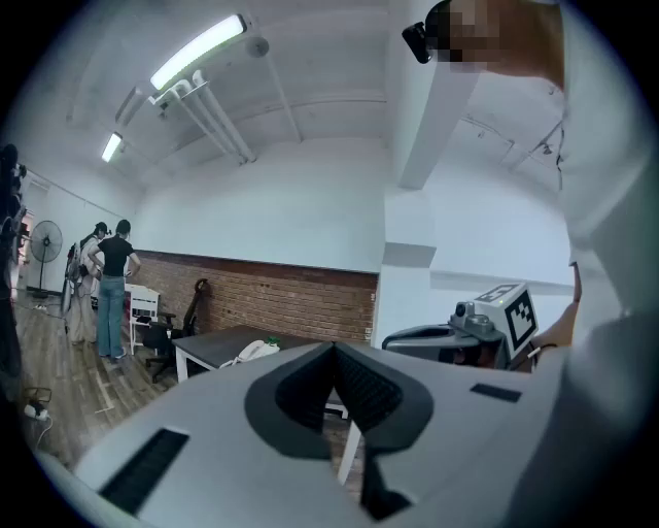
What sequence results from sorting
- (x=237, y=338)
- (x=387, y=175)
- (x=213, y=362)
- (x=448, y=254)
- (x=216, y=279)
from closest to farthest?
(x=213, y=362) → (x=237, y=338) → (x=448, y=254) → (x=387, y=175) → (x=216, y=279)

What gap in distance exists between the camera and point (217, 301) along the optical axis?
1.54 metres

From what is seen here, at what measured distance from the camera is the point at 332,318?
1.36 meters

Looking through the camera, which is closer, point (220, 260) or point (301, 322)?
point (301, 322)

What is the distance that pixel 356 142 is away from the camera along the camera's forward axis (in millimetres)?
1577

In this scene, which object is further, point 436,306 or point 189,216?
point 189,216

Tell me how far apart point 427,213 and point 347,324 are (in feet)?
3.79

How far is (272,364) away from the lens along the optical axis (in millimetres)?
77

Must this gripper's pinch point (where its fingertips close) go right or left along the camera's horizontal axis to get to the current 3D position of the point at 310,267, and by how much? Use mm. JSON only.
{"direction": "left", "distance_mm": 205}

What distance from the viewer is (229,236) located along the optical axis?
1521mm

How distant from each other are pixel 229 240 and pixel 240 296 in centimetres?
62.2

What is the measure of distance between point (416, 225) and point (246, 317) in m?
1.79

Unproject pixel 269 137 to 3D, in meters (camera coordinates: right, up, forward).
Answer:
(-0.833, 1.723, 1.667)

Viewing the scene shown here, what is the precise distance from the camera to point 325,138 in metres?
1.65

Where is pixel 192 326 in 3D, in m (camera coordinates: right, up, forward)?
(-1.533, -0.681, 1.303)

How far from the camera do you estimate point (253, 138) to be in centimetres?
166.0

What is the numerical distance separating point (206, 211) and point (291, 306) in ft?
5.56

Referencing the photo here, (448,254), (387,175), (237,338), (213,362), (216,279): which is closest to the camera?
(213,362)

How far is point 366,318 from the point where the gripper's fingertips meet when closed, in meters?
1.32

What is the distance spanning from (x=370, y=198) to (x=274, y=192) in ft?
3.35

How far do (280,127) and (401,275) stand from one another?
2.20 metres

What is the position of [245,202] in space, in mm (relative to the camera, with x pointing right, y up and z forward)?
(-982, 717, 1583)

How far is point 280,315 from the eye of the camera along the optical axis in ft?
4.67

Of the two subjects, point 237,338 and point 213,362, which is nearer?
point 213,362

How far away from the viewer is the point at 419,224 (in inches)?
42.29

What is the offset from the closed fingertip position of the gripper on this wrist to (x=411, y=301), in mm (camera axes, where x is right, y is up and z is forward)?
(620, -234, 1002)

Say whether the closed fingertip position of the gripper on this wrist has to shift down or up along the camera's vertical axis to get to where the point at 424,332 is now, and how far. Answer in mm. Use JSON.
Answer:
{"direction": "down", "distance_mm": 48}
